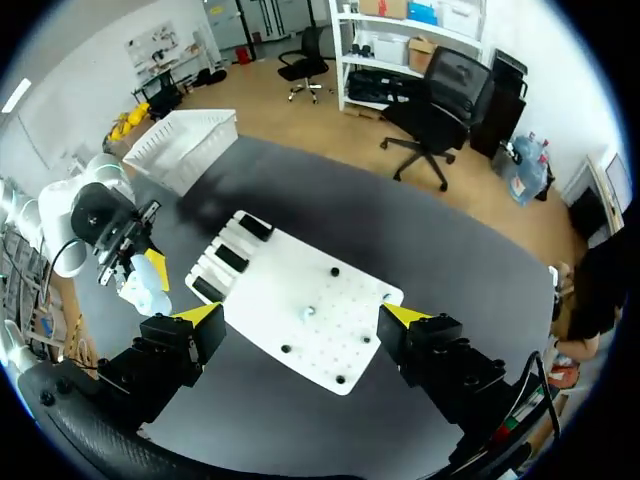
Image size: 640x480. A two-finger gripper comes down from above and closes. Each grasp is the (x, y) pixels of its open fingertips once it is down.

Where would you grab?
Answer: [[250, 242], [266, 221]]

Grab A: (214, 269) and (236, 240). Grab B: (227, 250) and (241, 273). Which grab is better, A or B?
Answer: A

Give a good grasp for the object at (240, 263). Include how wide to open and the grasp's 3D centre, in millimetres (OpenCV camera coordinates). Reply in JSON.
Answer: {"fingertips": [[227, 273], [243, 250]], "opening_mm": 43, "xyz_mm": [-108, 43, 301]}

